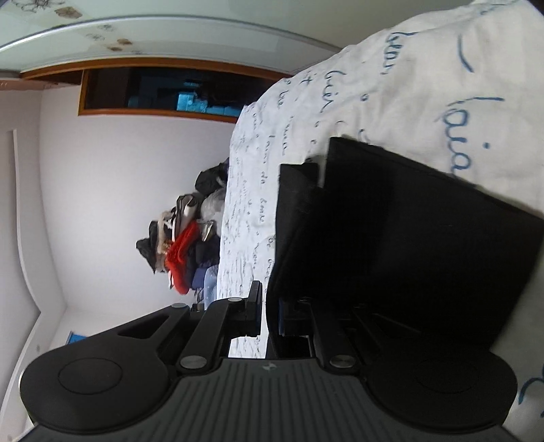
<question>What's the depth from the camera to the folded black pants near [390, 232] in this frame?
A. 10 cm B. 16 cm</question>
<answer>A</answer>
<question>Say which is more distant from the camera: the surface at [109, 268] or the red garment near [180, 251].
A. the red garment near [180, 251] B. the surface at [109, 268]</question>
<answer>B</answer>
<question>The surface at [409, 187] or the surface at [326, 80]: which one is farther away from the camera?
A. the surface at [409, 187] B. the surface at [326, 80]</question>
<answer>B</answer>
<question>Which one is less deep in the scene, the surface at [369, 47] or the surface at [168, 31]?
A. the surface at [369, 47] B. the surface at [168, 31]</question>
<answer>A</answer>
